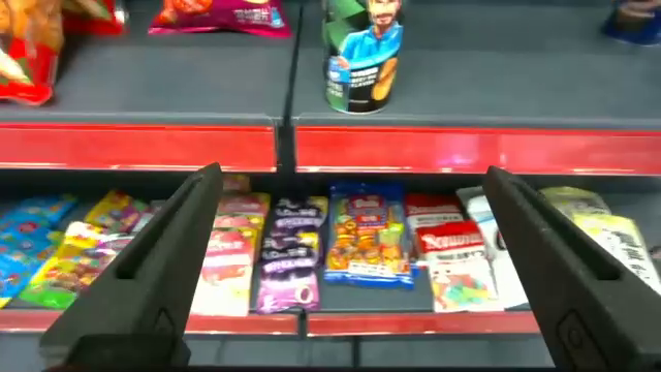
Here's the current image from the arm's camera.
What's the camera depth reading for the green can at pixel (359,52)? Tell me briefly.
253 mm from the camera.

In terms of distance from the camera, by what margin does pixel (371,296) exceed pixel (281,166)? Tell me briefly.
313 mm.

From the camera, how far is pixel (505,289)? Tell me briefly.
It's roughly 621 mm from the lens.

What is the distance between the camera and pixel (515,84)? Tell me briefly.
That's 334 mm.

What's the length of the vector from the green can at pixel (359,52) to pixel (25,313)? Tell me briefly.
~703 mm

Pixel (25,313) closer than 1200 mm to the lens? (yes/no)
yes

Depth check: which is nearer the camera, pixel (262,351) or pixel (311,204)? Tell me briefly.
Pixel (311,204) is in front.

